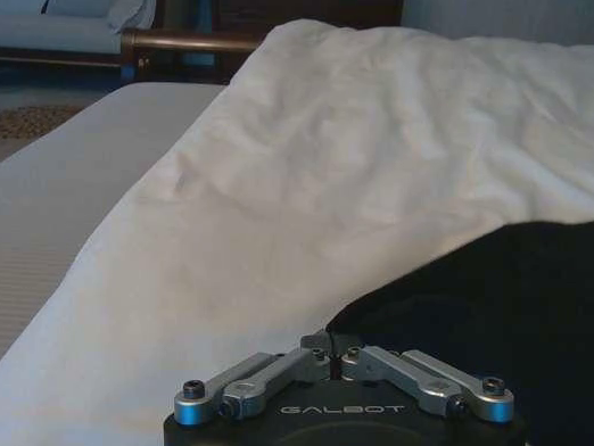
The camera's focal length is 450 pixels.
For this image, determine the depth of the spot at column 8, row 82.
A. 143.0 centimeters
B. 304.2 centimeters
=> B
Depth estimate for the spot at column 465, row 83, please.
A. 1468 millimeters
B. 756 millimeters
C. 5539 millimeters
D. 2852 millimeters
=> B
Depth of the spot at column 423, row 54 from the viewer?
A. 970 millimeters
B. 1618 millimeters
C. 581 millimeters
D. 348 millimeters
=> A
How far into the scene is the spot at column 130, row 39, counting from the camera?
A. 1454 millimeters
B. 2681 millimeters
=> A
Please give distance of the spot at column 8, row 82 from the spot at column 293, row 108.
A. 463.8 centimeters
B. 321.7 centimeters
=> B
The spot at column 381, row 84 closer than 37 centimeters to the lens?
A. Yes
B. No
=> B
